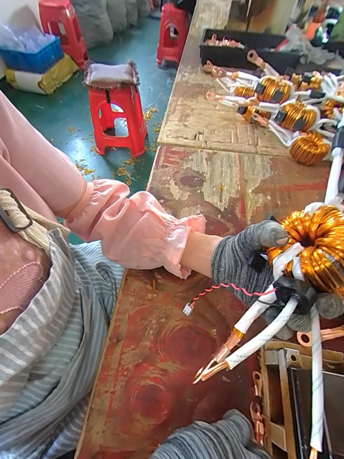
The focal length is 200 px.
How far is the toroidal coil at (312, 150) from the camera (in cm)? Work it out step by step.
Edges: (296, 162), (321, 136)
Physical span ≈ 8.2 cm
Span in the image = √((321 − 296)² + (162 − 136)²) = 36 px
Distance = focal length × physical span ÷ span in the image = 200 × 8.2 ÷ 36 = 45.6 cm
